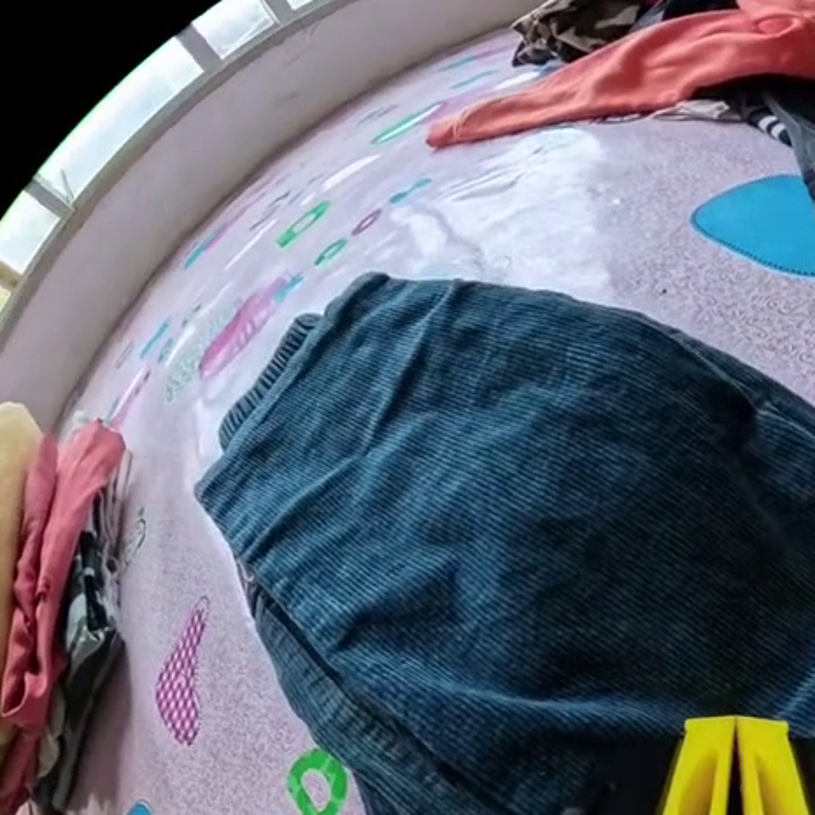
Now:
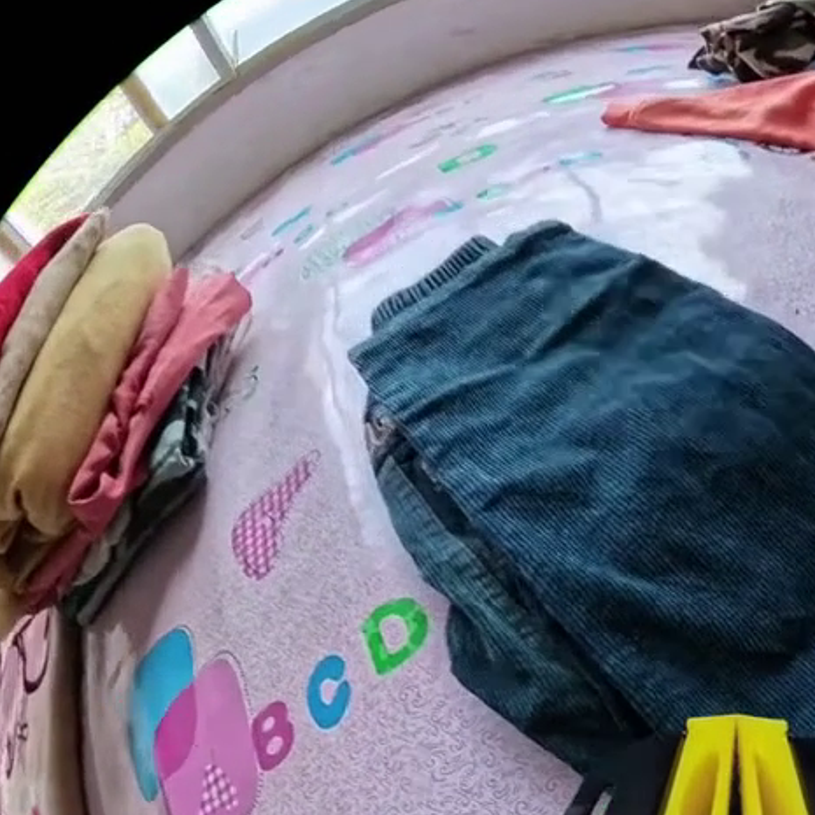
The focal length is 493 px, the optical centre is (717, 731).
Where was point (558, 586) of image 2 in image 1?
[436, 717]
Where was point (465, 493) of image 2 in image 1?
[316, 631]
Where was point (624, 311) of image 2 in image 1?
[448, 351]
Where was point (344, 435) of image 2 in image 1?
[228, 570]
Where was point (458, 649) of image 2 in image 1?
[371, 809]
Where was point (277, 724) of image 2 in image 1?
out of view
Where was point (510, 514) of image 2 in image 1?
[370, 648]
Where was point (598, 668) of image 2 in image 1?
[505, 809]
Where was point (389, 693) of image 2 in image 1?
out of view
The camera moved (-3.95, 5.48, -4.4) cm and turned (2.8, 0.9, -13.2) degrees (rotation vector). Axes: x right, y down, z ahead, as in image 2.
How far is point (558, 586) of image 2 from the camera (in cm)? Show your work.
In image 1: (436, 717)
Lens distortion: too large to triangulate
Depth by eye ≈ 24.0 cm
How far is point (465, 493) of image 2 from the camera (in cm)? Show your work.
In image 1: (316, 631)
Lens distortion: too large to triangulate
Depth by eye ≈ 24.6 cm
